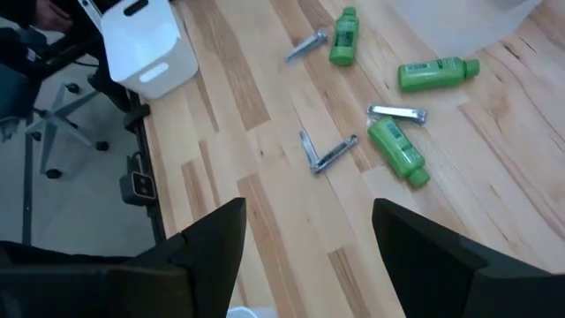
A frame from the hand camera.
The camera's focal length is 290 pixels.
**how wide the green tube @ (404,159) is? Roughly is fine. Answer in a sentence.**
In reality, the green tube @ (404,159) is 4 centimeters wide.

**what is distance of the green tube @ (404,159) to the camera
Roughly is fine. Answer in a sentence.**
Along the camera's viewing axis, the green tube @ (404,159) is 36 centimeters out.

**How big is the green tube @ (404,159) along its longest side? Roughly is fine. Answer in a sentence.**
The actual length of the green tube @ (404,159) is close to 10 centimeters.

